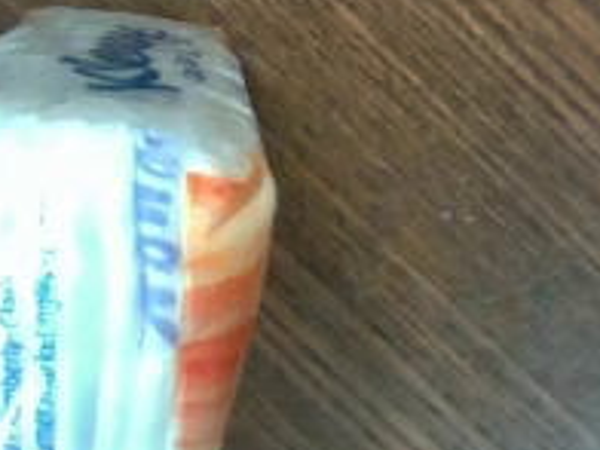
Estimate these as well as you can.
In this image, is point [322, 338] over 200 millimetres away from the camera? Yes or no? No.
Between point [423, 292] and point [427, 283], what's the distance? 1 millimetre.
Report the depth value at point [427, 283]. 118 millimetres.
